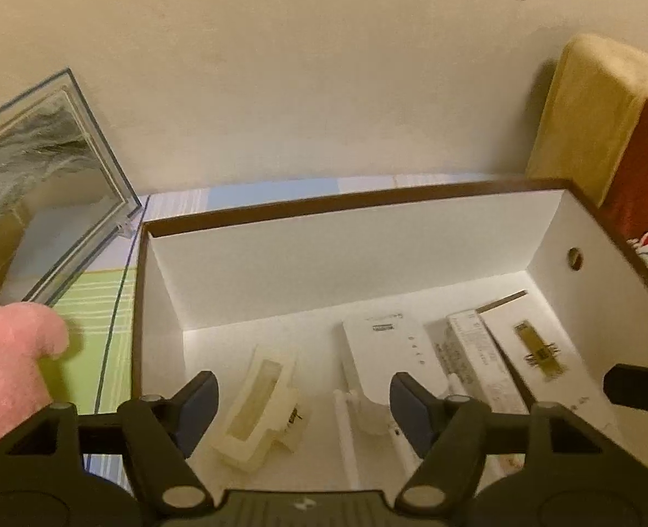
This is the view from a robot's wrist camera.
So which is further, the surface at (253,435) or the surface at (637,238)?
surface at (637,238)
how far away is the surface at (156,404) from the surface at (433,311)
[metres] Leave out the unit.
0.282
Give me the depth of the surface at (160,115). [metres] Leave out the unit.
0.379
